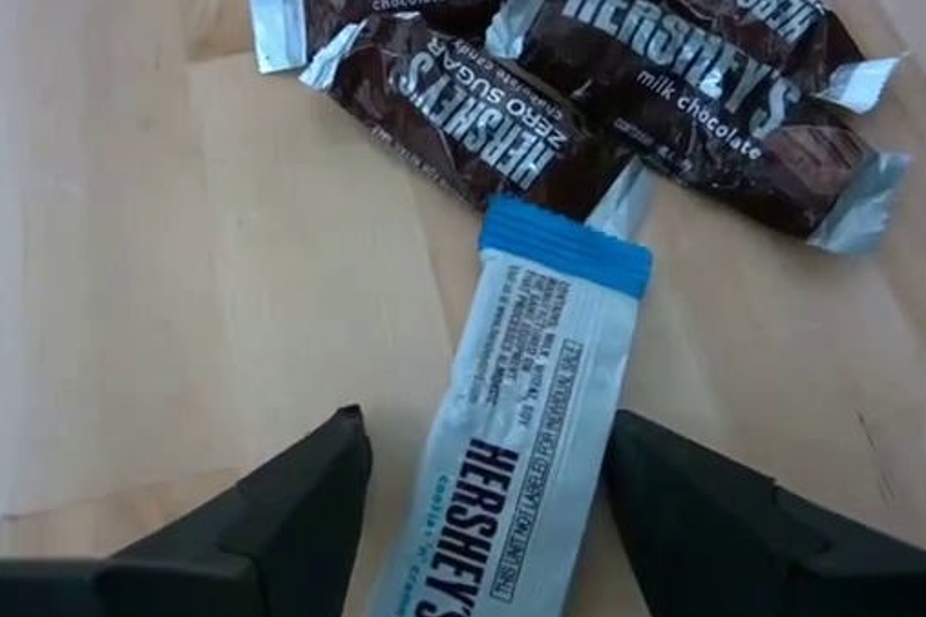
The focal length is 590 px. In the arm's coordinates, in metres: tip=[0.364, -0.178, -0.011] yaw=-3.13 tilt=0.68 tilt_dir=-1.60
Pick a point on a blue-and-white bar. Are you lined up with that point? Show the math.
Blue-and-white bar: pixel (523, 437)
Spot straight below the gripper: (487, 435)
Offset right in the picture ≈ 0.005 m
Offset up in the picture ≈ -0.002 m
Picture right, in the arm's axes = (cos(yaw), sin(yaw)) = (cos(-3.13), sin(-3.13)) = (-1.000, -0.012)
Picture up, in the arm's axes = (-sin(yaw), cos(yaw)) = (0.012, -1.000)
Move = offset right × picture right + offset up × picture up = 0.005 × (-1.000, -0.012) + (-0.002) × (0.012, -1.000) = (-0.005, 0.002) m
Goal = tip + move = (0.364, -0.178) + (-0.005, 0.002) = (0.359, -0.176) m
Distance to move = √((-0.005)² + 0.002²) = 0.005 m
Lined up (within 0.02 m)? 0.005 < 0.02, so yes
